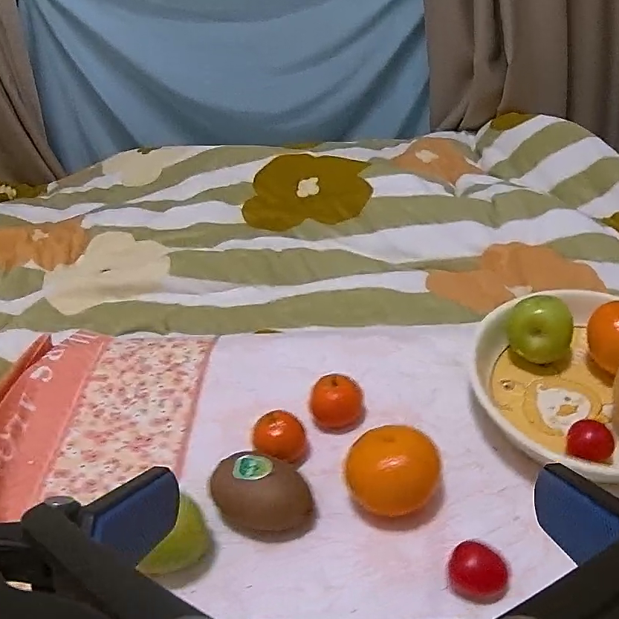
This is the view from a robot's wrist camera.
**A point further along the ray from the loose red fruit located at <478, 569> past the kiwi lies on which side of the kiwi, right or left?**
left

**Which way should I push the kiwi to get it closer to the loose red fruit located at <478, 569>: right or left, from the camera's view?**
right

